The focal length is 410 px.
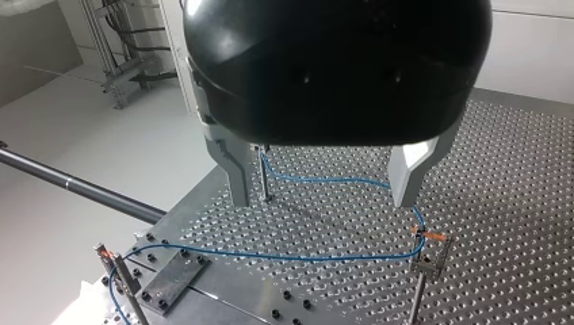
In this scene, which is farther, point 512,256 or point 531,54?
point 531,54

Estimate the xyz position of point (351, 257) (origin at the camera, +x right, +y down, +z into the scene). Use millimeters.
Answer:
(85, 118, 588)

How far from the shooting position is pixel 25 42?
2.365 metres

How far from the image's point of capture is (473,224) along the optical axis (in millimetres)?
629

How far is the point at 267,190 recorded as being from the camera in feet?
2.257

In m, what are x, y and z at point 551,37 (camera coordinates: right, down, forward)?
(0.752, -0.399, 1.190)

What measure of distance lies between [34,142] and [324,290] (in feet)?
6.893

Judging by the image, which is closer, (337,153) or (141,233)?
(141,233)

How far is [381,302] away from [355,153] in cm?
31.9

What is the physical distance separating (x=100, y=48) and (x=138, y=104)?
350 millimetres

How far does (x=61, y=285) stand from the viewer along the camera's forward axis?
1.481 meters

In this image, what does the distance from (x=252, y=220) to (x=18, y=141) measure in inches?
79.32

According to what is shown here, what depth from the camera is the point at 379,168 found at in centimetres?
74.2

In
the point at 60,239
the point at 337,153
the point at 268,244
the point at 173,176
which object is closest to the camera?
the point at 268,244

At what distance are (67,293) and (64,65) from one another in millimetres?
1724

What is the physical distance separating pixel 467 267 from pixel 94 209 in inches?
63.69

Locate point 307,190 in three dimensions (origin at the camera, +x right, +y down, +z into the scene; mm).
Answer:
(28, 26, 709)

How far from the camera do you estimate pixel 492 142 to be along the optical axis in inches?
30.73

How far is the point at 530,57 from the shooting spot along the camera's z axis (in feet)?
4.097

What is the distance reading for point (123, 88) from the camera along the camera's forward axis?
7.641ft

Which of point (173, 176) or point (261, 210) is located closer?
point (261, 210)

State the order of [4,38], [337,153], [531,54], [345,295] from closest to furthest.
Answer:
[345,295] → [337,153] → [531,54] → [4,38]

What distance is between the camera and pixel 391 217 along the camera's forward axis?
64.9cm
